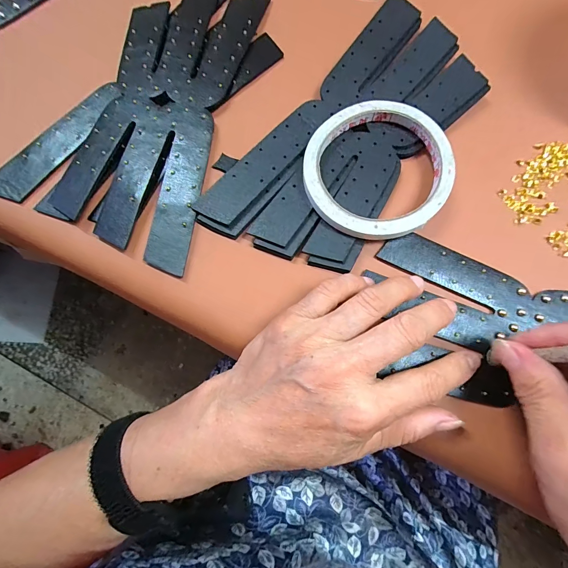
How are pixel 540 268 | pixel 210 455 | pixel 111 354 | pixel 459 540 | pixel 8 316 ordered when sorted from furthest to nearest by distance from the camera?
1. pixel 8 316
2. pixel 111 354
3. pixel 459 540
4. pixel 540 268
5. pixel 210 455

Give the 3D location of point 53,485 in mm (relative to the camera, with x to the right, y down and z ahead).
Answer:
(-139, 122, 197)

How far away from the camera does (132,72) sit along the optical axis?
243mm

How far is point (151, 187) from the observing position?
21.9 cm

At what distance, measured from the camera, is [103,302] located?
43.24 inches

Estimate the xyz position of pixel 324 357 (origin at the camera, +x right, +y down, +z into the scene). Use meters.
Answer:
(0.019, 0.035, 0.155)

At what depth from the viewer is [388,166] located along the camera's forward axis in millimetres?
219

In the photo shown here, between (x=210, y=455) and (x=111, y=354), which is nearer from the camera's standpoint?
(x=210, y=455)

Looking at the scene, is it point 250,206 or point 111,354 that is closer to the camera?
point 250,206

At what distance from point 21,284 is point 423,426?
60.01 inches

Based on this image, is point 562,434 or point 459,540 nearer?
point 562,434

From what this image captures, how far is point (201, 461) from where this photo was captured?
6.75 inches

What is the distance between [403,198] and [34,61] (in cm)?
34.1

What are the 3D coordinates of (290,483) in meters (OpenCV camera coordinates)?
(0.005, 0.160, 0.261)

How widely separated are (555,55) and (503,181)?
115mm

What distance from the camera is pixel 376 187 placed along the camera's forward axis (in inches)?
8.42

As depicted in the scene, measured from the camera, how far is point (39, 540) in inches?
7.12

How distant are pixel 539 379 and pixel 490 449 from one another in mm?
53

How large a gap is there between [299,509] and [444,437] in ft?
0.459

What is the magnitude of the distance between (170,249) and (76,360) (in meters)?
1.033

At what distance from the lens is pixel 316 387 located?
0.502 ft

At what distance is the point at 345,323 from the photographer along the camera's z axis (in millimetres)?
165

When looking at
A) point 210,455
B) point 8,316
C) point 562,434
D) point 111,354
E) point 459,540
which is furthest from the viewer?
point 8,316
